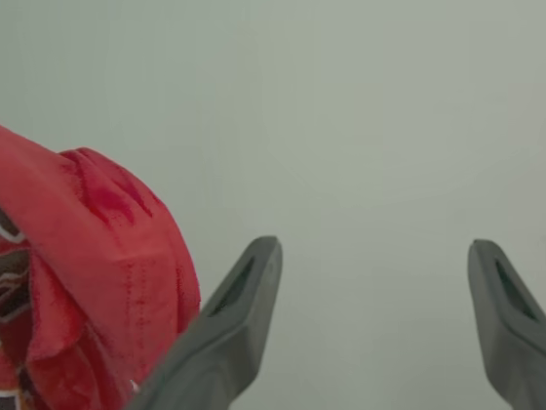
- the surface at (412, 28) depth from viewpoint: 51.0 centimeters
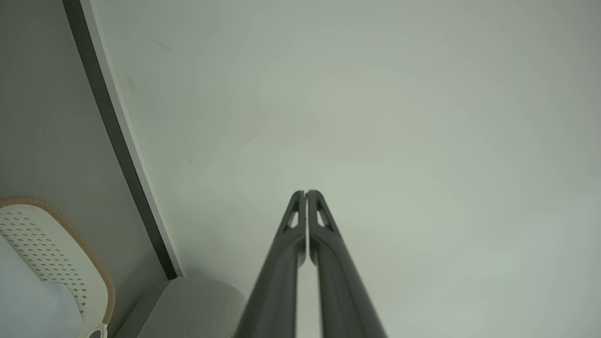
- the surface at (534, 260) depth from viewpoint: 72.7 centimeters
